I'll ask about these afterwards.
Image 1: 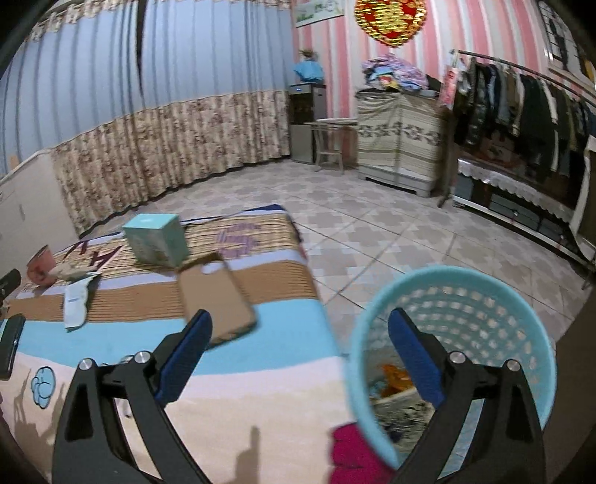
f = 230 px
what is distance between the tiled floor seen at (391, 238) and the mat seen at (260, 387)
Approximately 121.5 cm

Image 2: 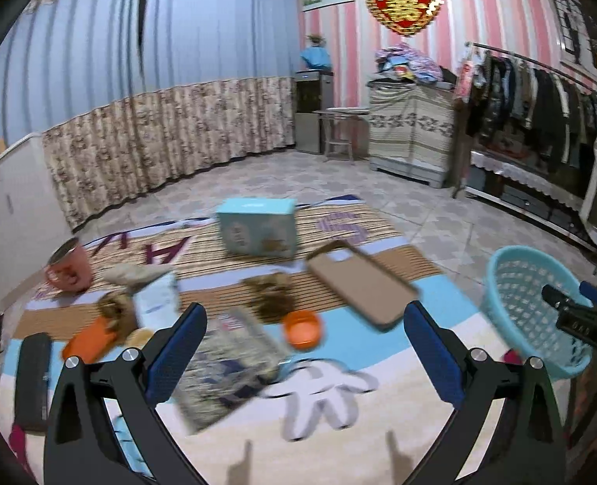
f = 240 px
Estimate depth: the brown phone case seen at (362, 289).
Approximately 27.2 cm

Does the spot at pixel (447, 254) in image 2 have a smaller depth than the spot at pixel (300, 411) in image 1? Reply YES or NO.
NO

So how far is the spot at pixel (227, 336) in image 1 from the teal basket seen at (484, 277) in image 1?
Approximately 31.0 cm

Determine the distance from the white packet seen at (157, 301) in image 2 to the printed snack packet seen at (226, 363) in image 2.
Approximately 10.7 cm

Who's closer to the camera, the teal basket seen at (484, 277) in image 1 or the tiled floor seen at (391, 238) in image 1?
The teal basket

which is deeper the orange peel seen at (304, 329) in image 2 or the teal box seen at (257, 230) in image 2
The teal box

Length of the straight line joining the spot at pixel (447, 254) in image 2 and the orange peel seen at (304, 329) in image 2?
Approximately 113.3 cm

